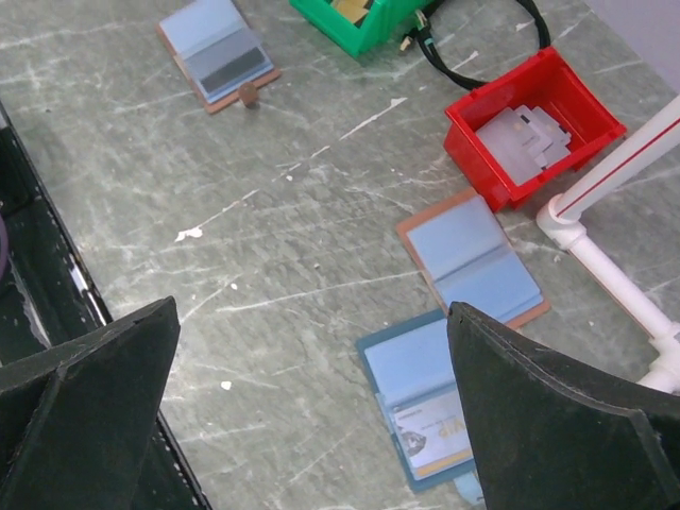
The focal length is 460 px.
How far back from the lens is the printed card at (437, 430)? Somewhere near 463 millimetres.
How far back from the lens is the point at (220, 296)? Somewhere near 512 millimetres.
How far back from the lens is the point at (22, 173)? Somewhere near 553 millimetres.
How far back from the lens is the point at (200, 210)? Somewhere near 538 millimetres.
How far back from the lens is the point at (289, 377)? Somewhere near 489 millimetres.
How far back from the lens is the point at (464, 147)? Somewhere near 496 millimetres.
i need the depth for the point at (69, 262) Its depth is about 525 millimetres.
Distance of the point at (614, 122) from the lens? The point at (614, 122) sits about 498 millimetres away.
